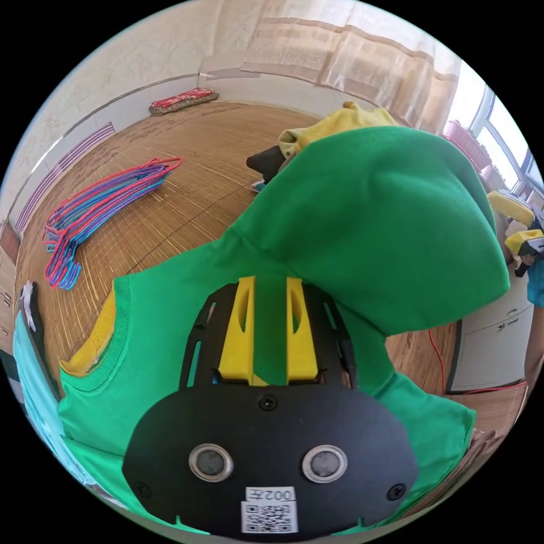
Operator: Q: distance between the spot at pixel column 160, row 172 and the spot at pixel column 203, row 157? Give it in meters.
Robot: Roughly 0.181 meters.
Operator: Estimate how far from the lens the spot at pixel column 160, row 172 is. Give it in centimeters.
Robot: Close to 20.4 centimeters.
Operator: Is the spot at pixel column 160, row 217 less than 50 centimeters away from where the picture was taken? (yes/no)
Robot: yes
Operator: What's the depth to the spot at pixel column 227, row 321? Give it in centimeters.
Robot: It's about 8.4 centimeters away.
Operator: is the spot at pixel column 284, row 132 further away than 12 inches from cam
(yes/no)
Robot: no
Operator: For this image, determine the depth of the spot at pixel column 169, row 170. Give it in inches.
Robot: The spot at pixel column 169, row 170 sits about 8.2 inches away.
